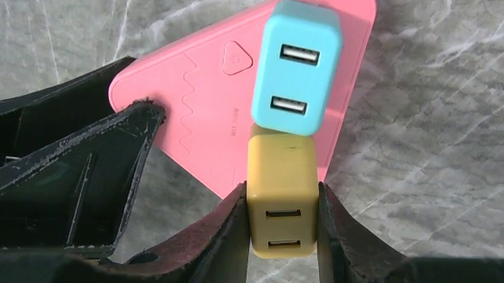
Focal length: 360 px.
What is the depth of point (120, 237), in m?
0.19
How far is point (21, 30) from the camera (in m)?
0.29
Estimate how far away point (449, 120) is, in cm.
18.1
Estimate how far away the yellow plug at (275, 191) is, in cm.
12.3
